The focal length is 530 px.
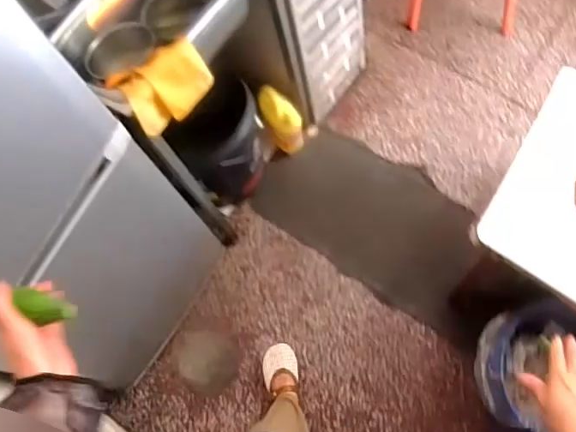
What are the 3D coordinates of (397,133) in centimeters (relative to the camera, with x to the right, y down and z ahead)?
(33.6, -26.5, 161.4)

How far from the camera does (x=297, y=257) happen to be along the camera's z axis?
149.8cm

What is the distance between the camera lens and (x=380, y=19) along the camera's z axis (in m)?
1.917

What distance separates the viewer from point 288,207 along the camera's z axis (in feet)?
5.432

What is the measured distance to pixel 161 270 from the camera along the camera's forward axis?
1.557 metres

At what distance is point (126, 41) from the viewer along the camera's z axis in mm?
1127

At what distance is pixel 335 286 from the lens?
4.828ft

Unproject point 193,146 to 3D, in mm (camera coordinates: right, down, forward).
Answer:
(-281, -212, 1563)

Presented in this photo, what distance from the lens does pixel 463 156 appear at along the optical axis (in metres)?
1.546

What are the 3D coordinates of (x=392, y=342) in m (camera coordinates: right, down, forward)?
(0.283, 0.338, 1.376)

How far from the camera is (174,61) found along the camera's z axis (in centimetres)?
94.2

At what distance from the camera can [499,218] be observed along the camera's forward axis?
93.2 centimetres

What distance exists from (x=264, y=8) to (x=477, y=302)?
884 millimetres
